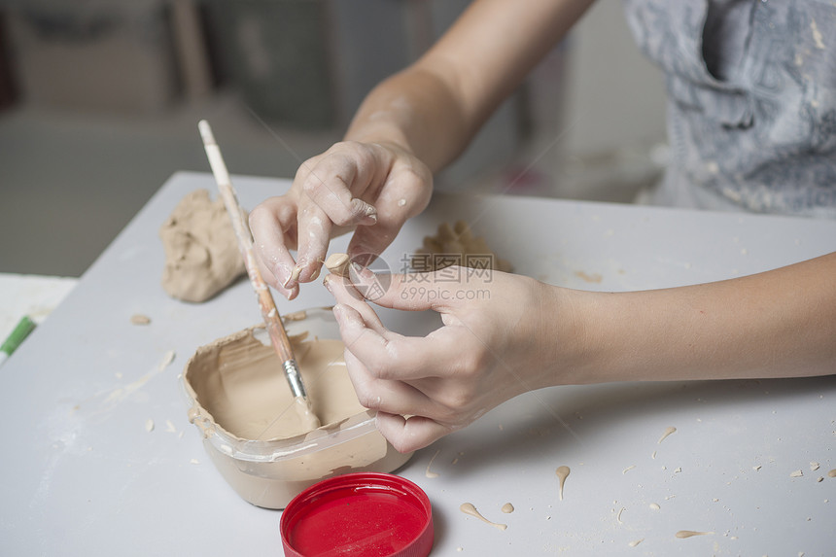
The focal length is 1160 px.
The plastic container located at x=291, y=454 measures 4.8in across.
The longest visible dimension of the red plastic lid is 3.2in.
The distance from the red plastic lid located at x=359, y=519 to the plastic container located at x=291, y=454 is 2.0in.
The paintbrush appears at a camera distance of 28.5in.
